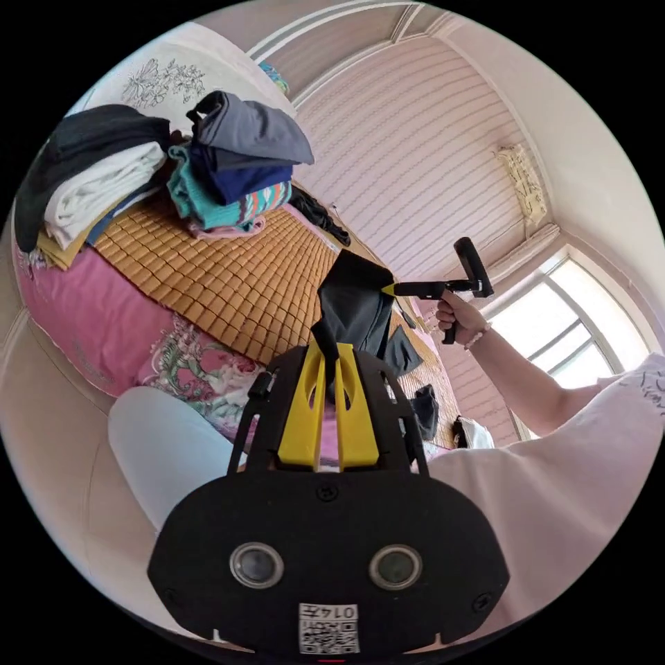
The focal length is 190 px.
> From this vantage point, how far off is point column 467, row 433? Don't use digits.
eight hundred forty-seven millimetres
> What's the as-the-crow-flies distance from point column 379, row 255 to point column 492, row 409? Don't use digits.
two thousand one hundred eighty-six millimetres
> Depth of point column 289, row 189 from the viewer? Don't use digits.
four hundred eighty-six millimetres
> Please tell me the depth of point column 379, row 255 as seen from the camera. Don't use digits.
two thousand three hundred ten millimetres
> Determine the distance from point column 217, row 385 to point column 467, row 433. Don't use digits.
one thousand one hundred sixty-four millimetres
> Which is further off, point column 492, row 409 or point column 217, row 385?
point column 492, row 409
